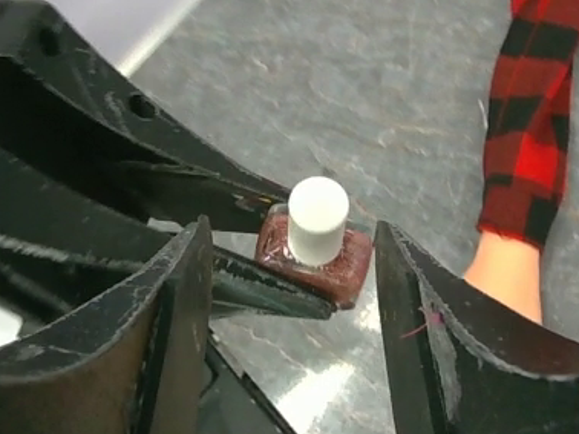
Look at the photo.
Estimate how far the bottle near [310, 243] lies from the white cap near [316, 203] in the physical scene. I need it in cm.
Just about 1.4 cm.
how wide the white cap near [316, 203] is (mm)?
I'd estimate 14 mm.
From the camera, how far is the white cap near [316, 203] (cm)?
15.2 cm, roughly.
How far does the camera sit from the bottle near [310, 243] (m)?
Depth: 0.161 m.
